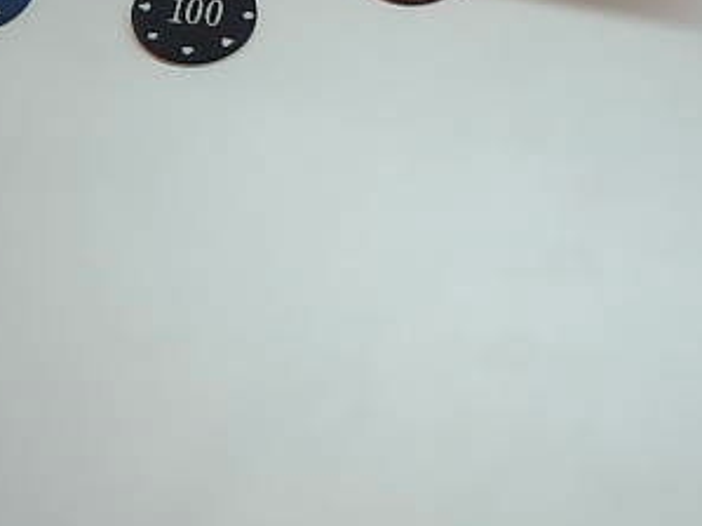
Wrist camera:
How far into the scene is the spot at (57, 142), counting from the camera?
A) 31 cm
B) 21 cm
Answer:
A
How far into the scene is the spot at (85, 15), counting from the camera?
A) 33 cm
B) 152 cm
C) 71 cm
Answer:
A
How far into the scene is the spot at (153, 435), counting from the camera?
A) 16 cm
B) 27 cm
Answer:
B
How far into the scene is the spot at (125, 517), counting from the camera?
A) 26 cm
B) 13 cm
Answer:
A
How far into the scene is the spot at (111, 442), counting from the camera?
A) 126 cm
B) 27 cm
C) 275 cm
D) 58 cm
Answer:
B
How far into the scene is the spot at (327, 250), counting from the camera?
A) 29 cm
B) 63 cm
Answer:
A
